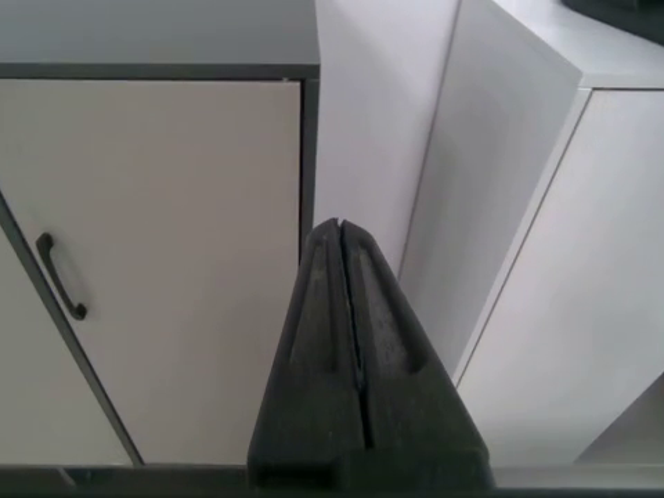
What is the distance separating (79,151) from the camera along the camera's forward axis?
13.66 inches

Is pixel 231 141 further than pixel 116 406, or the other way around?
pixel 116 406

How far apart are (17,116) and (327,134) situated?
44.0cm

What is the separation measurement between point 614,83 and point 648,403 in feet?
2.751

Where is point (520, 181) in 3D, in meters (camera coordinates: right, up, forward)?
(0.172, 0.062, 0.432)

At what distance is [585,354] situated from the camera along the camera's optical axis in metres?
0.586

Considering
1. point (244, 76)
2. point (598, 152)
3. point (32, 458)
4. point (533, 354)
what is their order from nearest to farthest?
point (244, 76) < point (598, 152) < point (533, 354) < point (32, 458)

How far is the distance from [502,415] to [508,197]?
15.21 inches

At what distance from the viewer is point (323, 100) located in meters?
0.659

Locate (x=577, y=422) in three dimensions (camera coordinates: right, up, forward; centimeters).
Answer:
(37.7, -26.9, 72.3)

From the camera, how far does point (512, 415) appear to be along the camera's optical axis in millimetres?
691

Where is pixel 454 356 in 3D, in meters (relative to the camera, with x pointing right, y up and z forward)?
(0.156, -0.139, 0.600)

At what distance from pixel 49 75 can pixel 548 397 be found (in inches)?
27.47

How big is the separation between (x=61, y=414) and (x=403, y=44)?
0.703 m

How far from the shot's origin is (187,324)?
49.4cm

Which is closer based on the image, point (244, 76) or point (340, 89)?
point (244, 76)

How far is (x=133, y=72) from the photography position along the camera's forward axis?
0.307m

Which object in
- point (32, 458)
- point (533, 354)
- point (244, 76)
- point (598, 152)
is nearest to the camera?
point (244, 76)

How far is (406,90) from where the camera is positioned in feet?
2.152

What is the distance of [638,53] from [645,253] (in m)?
0.193

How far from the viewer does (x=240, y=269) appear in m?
0.436

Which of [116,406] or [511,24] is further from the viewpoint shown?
[116,406]

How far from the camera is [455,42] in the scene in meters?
0.605
